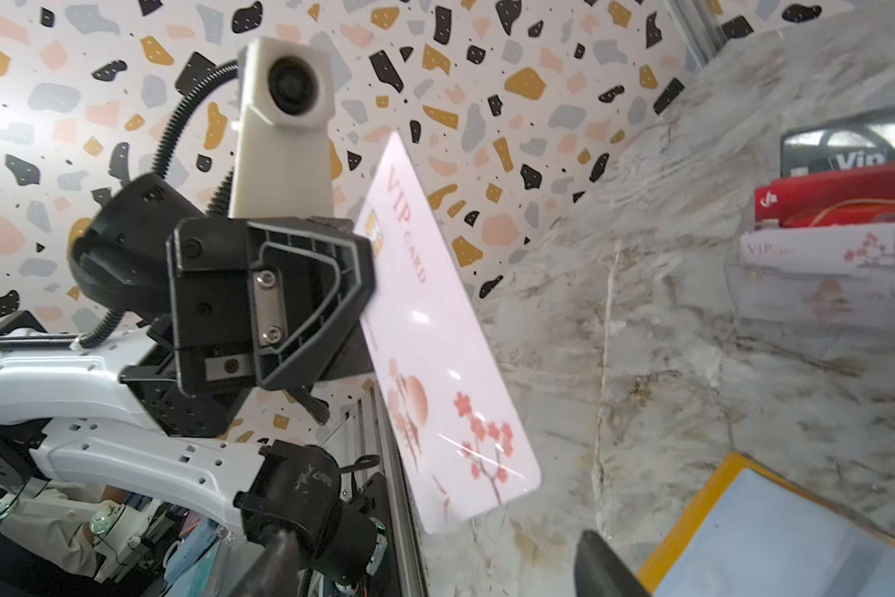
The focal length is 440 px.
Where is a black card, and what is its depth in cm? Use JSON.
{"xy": [868, 147], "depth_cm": 28.4}
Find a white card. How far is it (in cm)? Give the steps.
Location: (441, 349)
Edge pixels: (374, 176), (486, 512)
Span in pixels = √((486 - 374)² + (512 - 176)²) = 354 px
True span ≈ 8.7 cm
Depth = focal length × true span / span in pixels = 440 × 8.7 / 354 = 10.8 cm
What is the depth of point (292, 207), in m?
0.207
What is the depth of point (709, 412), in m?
0.310
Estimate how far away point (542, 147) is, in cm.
69.6
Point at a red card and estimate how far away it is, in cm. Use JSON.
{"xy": [846, 192], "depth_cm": 27.9}
